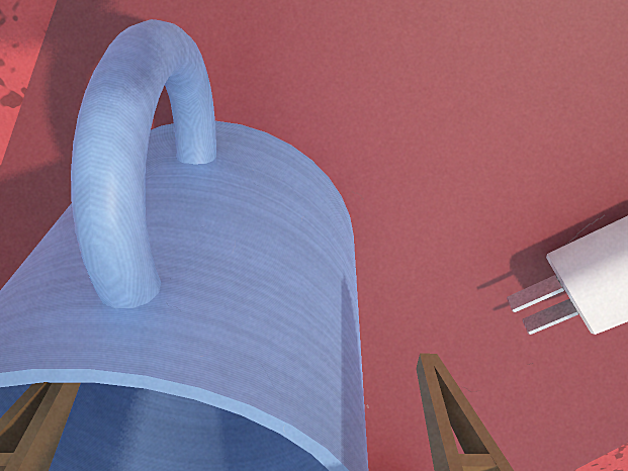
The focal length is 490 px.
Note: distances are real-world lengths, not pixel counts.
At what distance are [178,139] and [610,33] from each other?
0.112m

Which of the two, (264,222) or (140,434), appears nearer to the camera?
(264,222)

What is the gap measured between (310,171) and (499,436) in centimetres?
16.5

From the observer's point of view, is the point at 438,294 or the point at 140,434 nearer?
the point at 140,434

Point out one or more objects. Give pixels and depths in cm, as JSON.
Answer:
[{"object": "plug", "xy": [588, 281], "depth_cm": 14.6}, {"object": "mug", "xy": [209, 303], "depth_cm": 8.4}]

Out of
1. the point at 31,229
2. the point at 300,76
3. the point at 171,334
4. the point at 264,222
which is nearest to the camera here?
the point at 171,334

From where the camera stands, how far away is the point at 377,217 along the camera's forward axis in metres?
0.160

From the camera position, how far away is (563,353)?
0.194 meters

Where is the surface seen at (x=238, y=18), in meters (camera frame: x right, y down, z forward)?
(-0.019, -0.055, 0.126)

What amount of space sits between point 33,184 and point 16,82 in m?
0.033

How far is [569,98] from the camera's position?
13.6 centimetres

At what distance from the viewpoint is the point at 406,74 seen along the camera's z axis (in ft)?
0.437

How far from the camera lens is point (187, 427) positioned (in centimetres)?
15.8

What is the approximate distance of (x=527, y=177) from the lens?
0.492 feet

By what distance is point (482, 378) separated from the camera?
205mm

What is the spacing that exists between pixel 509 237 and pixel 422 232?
2.9 centimetres

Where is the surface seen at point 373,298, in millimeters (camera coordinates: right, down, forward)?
(22, 23, 181)

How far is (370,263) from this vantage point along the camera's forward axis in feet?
0.561
